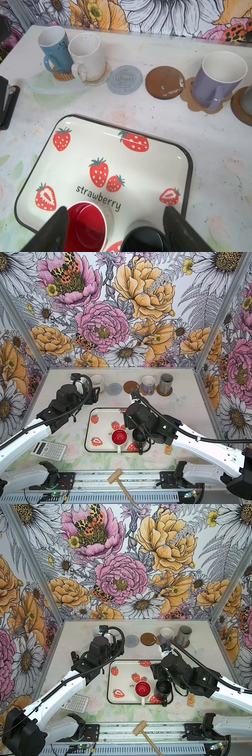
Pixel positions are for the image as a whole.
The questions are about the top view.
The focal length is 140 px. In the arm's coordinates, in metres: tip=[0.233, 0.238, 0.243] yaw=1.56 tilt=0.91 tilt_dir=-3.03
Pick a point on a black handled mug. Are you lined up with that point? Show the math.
Black handled mug: at (143, 239)
Where the gripper would land, going straight down: (131, 206)
Offset right in the picture ≈ 0.021 m
Offset up in the picture ≈ -0.053 m
Picture right, in the arm's axes = (cos(yaw), sin(yaw)) = (cos(1.56), sin(1.56)) = (0.011, 1.000)
Picture up, in the arm's axes = (-sin(yaw), cos(yaw)) = (-1.000, 0.011)
Move = offset right × picture right + offset up × picture up = 0.021 × (0.011, 1.000) + (-0.053) × (-1.000, 0.011) = (0.053, 0.020) m
New position = tip + move = (0.233, 0.238) + (0.053, 0.020) = (0.286, 0.258) m
Distance to move = √(0.053² + 0.020²) = 0.057 m
Lined up (within 0.02 m)? 0.057 ≥ 0.02, so no
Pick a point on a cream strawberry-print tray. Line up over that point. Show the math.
Cream strawberry-print tray: at (147, 166)
Where the gripper would land, going straight down: (131, 206)
Offset right in the picture ≈ 0.041 m
Offset up in the picture ≈ 0.079 m
Picture right, in the arm's axes = (cos(yaw), sin(yaw)) = (cos(1.56), sin(1.56)) = (0.011, 1.000)
Picture up, in the arm's axes = (-sin(yaw), cos(yaw)) = (-1.000, 0.011)
Move = offset right × picture right + offset up × picture up = 0.041 × (0.011, 1.000) + 0.079 × (-1.000, 0.011) = (-0.079, 0.042) m
New position = tip + move = (0.233, 0.238) + (-0.079, 0.042) = (0.154, 0.280) m
Distance to move = √((-0.079)² + 0.042²) = 0.089 m
Already lined up (within 0.02 m)? 0.089 ≥ 0.02, so no
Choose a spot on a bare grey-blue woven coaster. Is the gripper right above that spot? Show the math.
Bare grey-blue woven coaster: at (124, 79)
Where the gripper would land, going straight down: (131, 206)
Offset right in the picture ≈ -0.004 m
Offset up in the picture ≈ 0.332 m
Picture right, in the arm's axes = (cos(yaw), sin(yaw)) = (cos(1.56), sin(1.56)) = (0.011, 1.000)
Picture up, in the arm's axes = (-sin(yaw), cos(yaw)) = (-1.000, 0.011)
Move = offset right × picture right + offset up × picture up = -0.004 × (0.011, 1.000) + 0.332 × (-1.000, 0.011) = (-0.332, 0.000) m
New position = tip + move = (0.233, 0.238) + (-0.332, 0.000) = (-0.099, 0.238) m
Distance to move = √((-0.332)² + 0.000²) = 0.332 m
Lined up (within 0.02 m)? 0.332 ≥ 0.02, so no
